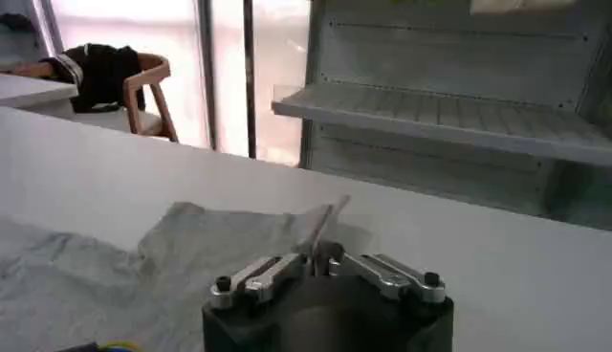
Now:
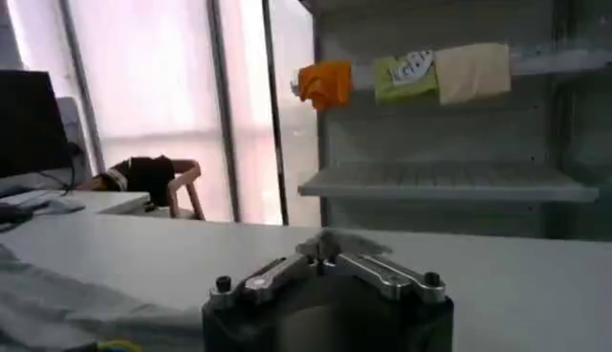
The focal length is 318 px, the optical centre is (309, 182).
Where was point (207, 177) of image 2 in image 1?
[179, 79]
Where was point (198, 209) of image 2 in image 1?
[166, 116]
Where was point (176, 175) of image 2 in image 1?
[141, 72]
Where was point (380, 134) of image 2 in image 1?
[384, 50]
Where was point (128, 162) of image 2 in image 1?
[84, 48]
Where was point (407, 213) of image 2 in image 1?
[399, 150]
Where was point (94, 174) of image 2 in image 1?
[52, 59]
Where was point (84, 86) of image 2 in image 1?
out of view
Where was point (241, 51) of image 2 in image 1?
out of view
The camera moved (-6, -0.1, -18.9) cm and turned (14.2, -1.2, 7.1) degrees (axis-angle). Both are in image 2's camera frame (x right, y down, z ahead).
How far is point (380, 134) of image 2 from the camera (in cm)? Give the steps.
Same point in image 1: (384, 50)
Lens distortion: small
Corrected for the turn = (384, 50) rotated by (-14.2, 1.2, -7.1) degrees = (374, 127)
Shift in y = 127 − 134 = -7 px, too small to triangulate
Estimated depth ≈ 140.2 cm
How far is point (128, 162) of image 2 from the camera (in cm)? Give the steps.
Same point in image 1: (84, 48)
Lens distortion: small
Corrected for the turn = (84, 48) rotated by (-14.2, 1.2, -7.1) degrees = (97, 160)
Shift in x = 97 − 128 = -31 px
Pixels from centre = 97 − 309 = -212 px
Depth = (focal length × move right − pixels from centre × move ahead) ÷ shift = (318 × (-6) − (-212) × (-18.9)) ÷ (-31) = (-1908 − 4006.8) ÷ (-31) = -5914.8 ÷ (-31) = 190.8 cm
